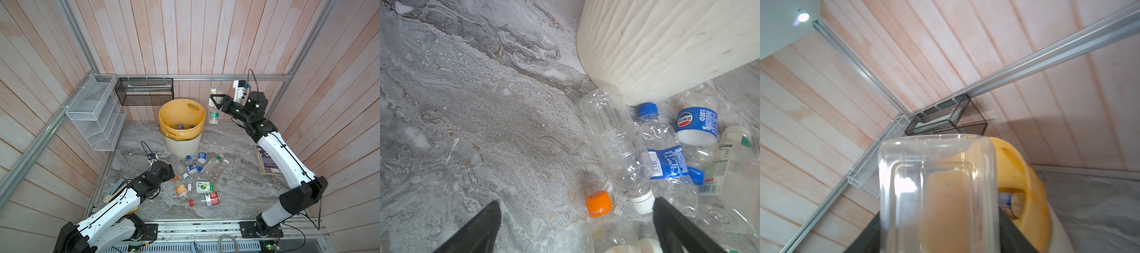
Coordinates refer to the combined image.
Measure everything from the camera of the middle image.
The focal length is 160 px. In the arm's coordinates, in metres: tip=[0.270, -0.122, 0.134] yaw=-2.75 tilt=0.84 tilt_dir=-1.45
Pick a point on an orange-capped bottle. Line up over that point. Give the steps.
Orange-capped bottle: pixel (599, 206)
Spot straight below the gripper: (548, 191)
Gap right in the picture ≈ 0.054 m
Gap up in the picture ≈ -0.014 m
Picture right, in the arm's axes = (cos(yaw), sin(yaw)) = (cos(-2.75), sin(-2.75)) = (-0.924, -0.382)
Picture up, in the arm's axes = (-sin(yaw), cos(yaw)) = (0.382, -0.924)
Move = gap right × picture right + gap up × picture up = 0.054 × (-0.924, -0.382) + (-0.014) × (0.382, -0.924) = (-0.055, -0.008) m
Target = tip + move = (0.270, -0.122) + (-0.055, -0.008) = (0.215, -0.130) m
Distance to move = √((-0.055)² + (-0.008)²) = 0.056 m
Lined up before moving (within 0.02 m)? 0.056 ≥ 0.02, so no
